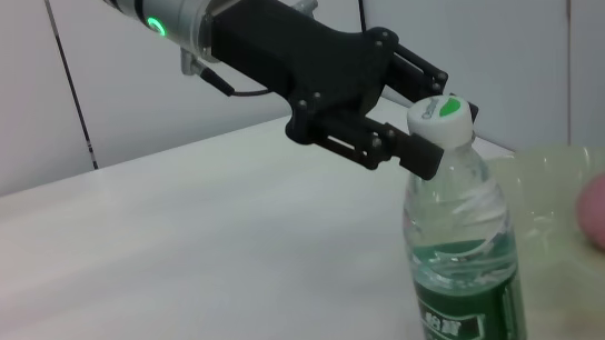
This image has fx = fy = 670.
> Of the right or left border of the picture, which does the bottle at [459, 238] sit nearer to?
right
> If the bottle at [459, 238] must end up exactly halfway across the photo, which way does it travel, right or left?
left
